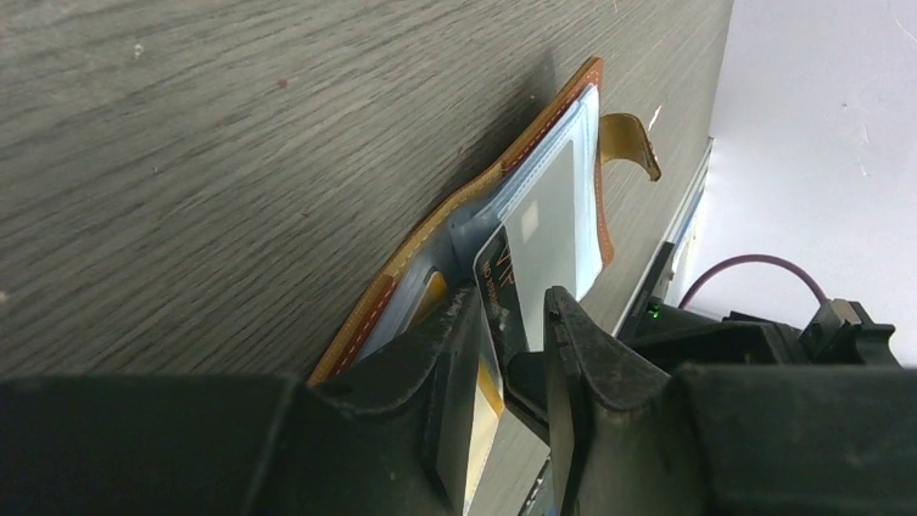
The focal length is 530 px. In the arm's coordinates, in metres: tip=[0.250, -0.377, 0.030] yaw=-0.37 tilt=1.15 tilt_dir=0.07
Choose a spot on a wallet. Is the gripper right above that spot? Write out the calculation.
Wallet: at (514, 236)
Where the gripper would land: (498, 287)
Error right in the picture: about 0.011 m
Error up in the picture: about 0.012 m
Picture right, in the arm's axes = (cos(yaw), sin(yaw)) = (cos(-0.37), sin(-0.37)) = (0.932, -0.362)
Picture up, in the arm's axes = (-sin(yaw), cos(yaw)) = (0.362, 0.932)
Move = error right * picture right + error up * picture up = 0.011 * (0.932, -0.362) + 0.012 * (0.362, 0.932) = (0.015, 0.007) m
Goal = tip + move = (0.250, -0.377) + (0.015, 0.007) = (0.265, -0.370) m
Distance to move = sqrt(0.015^2 + 0.007^2) = 0.017 m
Lined up (within 0.02 m)? 0.017 < 0.02, so yes
